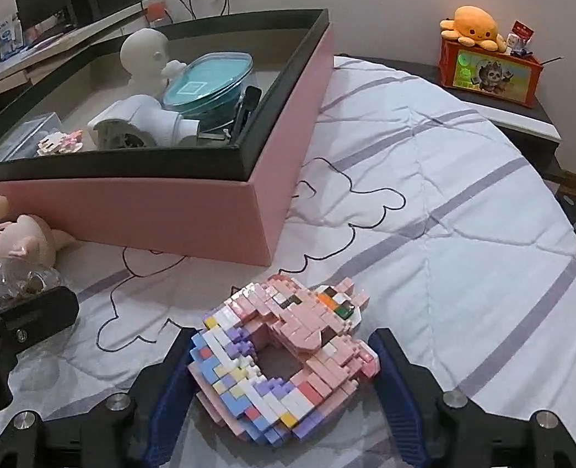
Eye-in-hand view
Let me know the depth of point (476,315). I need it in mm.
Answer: 117 millimeters
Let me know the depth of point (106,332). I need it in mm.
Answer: 129 millimeters
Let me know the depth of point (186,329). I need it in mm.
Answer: 104 millimeters
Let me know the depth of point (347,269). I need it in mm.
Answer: 139 millimeters
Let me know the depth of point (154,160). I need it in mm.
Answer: 116 millimeters
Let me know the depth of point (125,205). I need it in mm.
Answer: 135 millimeters
